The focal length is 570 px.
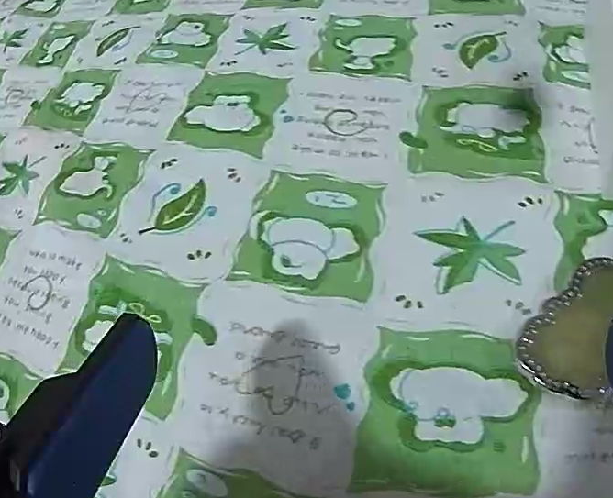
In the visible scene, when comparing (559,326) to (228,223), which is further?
(228,223)

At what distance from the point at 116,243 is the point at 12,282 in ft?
0.149

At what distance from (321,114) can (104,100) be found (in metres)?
0.107

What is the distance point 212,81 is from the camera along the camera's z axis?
232 millimetres

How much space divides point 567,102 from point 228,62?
144 millimetres

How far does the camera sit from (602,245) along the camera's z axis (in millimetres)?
150

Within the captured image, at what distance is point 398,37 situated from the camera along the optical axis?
0.737 ft

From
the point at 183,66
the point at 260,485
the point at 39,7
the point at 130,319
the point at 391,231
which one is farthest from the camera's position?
the point at 39,7

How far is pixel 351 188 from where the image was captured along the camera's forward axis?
18.1 centimetres

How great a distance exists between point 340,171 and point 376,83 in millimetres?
47

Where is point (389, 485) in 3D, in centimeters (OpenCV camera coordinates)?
(1.8, 5.7, 12.6)

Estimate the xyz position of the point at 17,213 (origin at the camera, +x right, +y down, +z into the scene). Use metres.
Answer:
(-0.118, -0.010, 0.209)

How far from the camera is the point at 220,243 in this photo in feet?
0.586

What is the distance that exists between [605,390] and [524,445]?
25 mm

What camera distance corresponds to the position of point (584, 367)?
130 millimetres

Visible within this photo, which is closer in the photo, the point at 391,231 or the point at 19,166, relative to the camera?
the point at 391,231

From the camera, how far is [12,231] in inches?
8.00

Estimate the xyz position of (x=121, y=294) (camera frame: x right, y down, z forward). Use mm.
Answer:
(-59, 16, 175)

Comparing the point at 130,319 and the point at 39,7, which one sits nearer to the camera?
the point at 130,319

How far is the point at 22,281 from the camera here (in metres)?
0.188

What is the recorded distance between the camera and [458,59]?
20.8 centimetres

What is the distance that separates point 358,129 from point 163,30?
0.136 m

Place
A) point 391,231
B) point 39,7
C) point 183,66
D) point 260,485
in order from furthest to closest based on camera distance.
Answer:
point 39,7 > point 183,66 > point 391,231 > point 260,485
